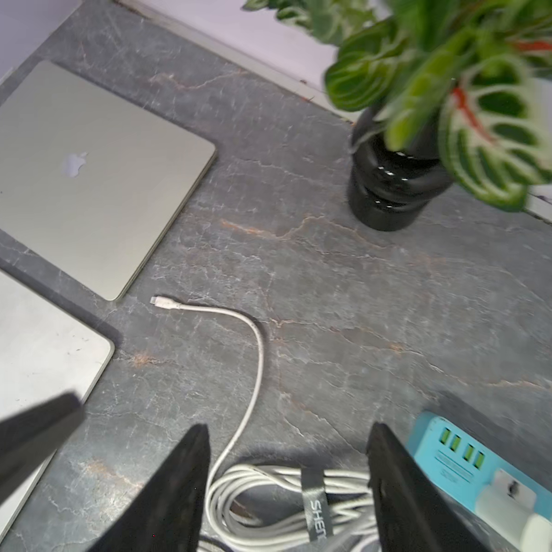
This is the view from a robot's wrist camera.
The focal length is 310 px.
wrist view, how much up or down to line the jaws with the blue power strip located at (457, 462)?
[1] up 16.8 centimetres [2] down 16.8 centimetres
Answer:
2
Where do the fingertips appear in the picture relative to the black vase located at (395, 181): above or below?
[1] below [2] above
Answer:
1
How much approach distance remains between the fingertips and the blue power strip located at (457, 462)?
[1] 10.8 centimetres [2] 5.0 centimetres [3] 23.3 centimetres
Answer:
1
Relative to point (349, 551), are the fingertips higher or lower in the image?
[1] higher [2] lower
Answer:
1
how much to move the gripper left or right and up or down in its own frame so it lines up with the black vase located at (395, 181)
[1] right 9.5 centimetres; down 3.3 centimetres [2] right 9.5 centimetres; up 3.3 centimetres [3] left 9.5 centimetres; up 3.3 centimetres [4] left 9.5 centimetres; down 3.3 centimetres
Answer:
2
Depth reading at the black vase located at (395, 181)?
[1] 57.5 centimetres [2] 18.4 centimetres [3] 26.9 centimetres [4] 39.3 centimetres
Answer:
3
